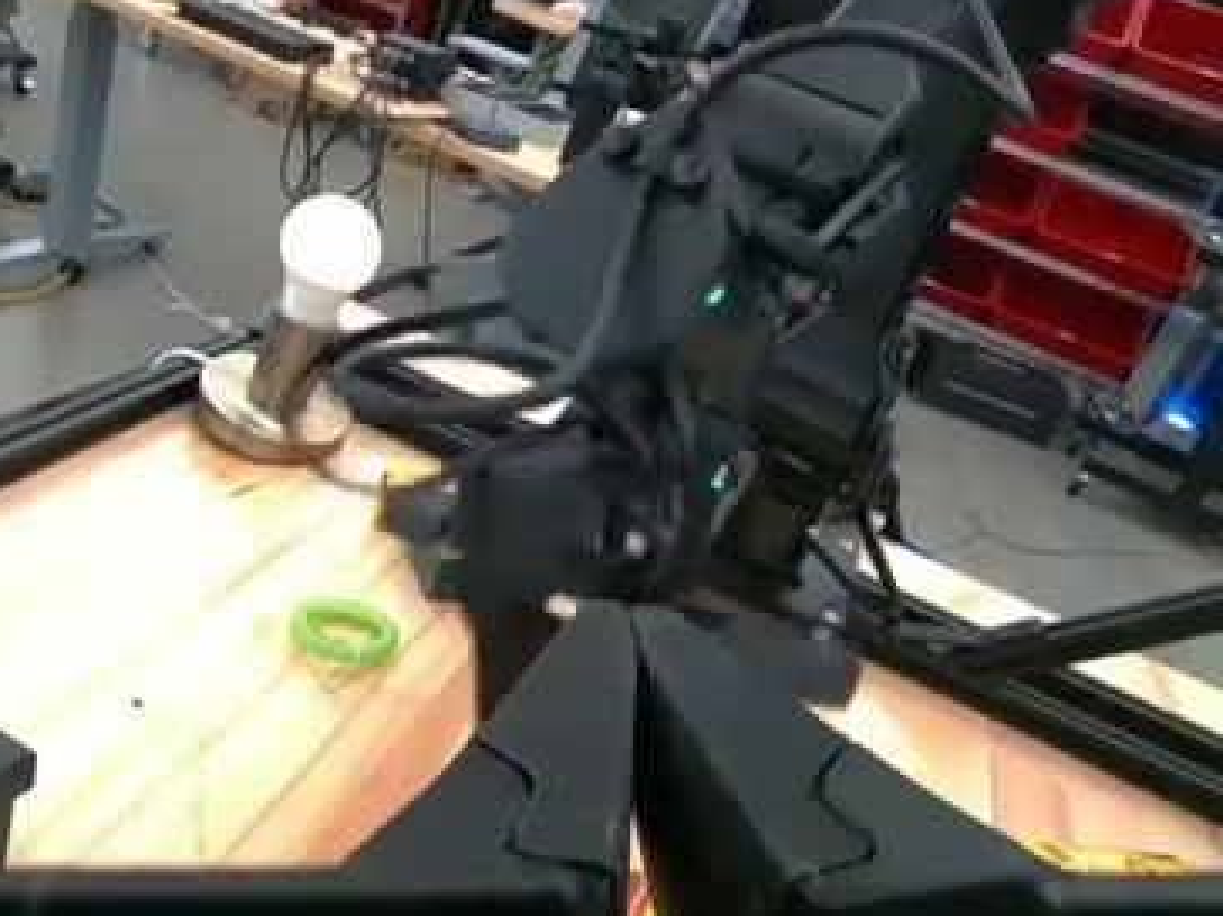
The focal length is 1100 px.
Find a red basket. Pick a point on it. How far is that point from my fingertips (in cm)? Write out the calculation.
Where the fingertips would meet: pixel (632, 665), depth ≈ 11.0 cm
Red basket: pixel (1096, 230), depth ≈ 378.3 cm
Ahead = object depth - fingertip depth = 378.3 - 11.0 = 367.3 cm
Right of the fingertips ≈ 196.2 cm
Down from the fingertips ≈ -87.0 cm
Straight-line distance = √(ahead² + right² + down²) = √(367.3² + 196.2² + (-87.0)²) = 425.4 cm
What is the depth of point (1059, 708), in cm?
65.1
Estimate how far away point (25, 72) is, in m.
3.45
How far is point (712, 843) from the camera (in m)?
0.07
